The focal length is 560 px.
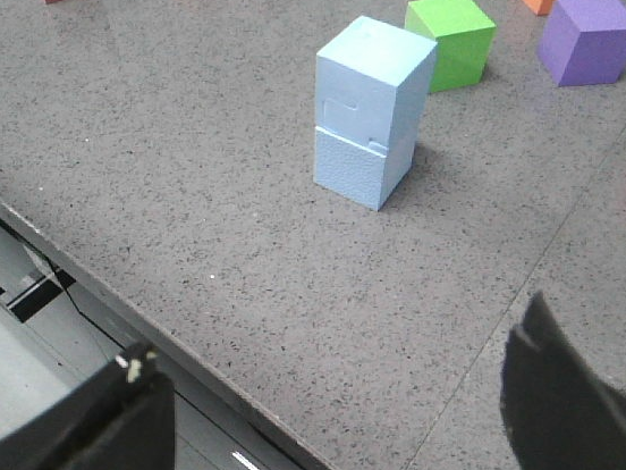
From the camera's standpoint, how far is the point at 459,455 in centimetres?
32.5

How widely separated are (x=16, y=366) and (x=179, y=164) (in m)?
1.049

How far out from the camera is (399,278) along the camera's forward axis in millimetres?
399

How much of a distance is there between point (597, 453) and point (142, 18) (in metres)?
0.620

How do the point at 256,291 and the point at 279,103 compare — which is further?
the point at 279,103

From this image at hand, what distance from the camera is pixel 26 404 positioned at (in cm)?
123.1

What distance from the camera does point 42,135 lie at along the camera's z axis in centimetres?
48.2

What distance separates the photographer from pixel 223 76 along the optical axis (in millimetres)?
539

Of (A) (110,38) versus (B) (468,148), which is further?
(A) (110,38)

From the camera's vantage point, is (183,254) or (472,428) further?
(183,254)

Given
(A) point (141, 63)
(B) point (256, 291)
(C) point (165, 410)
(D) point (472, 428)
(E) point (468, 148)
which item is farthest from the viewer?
(A) point (141, 63)

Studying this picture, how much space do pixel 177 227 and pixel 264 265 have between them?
7.5cm

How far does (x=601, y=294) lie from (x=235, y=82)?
0.364m

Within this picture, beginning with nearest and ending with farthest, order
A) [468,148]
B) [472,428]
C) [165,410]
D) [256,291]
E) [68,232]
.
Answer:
[165,410] → [472,428] → [256,291] → [68,232] → [468,148]

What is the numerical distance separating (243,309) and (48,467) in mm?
309

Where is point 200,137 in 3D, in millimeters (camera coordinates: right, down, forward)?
(-98, -84, 485)

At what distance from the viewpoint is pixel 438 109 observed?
517mm

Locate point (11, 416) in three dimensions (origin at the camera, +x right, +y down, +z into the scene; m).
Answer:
(-0.639, 0.384, 1.216)

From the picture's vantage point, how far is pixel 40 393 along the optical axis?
1245 millimetres

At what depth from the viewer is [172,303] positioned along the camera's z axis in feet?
1.256

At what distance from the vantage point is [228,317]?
1.239 ft

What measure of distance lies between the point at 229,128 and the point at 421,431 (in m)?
0.298

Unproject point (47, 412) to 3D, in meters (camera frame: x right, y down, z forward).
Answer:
(-0.040, 0.027, 0.087)
